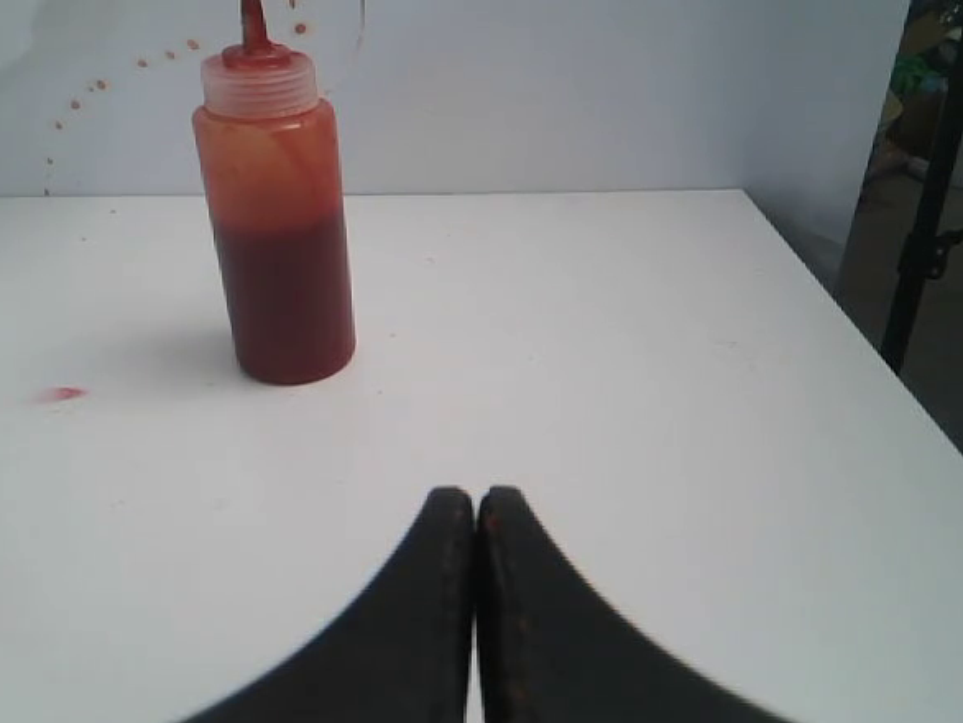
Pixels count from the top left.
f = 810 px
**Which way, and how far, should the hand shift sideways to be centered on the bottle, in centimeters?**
9.8cm left.

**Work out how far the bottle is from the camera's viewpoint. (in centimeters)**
43.3cm.

